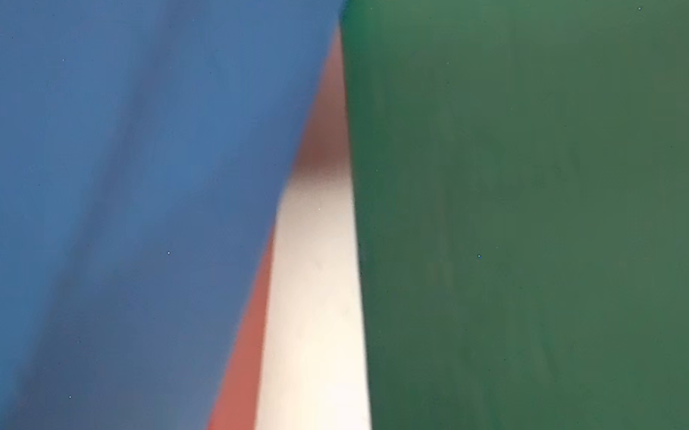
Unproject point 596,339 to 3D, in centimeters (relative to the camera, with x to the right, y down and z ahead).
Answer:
(5.3, 2.6, 13.1)

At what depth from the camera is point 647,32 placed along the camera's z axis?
148 mm

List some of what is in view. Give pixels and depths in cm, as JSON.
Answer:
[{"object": "green shoebox", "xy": [654, 224], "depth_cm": 13.6}]

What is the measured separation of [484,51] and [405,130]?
0.029 metres

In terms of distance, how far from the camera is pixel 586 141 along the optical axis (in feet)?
0.469

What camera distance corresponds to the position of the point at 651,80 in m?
0.145

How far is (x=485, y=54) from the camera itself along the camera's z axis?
0.500 ft

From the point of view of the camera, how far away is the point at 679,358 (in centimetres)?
12.8

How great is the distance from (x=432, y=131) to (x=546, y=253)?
0.040m

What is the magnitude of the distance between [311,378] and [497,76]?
0.152 meters

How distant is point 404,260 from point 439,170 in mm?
25

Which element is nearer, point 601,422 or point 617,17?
point 601,422

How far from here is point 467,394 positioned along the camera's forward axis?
0.131m

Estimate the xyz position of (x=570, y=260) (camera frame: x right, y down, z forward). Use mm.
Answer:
(50, 10, 136)

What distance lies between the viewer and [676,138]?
14.0 centimetres

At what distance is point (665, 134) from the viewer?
0.141 metres
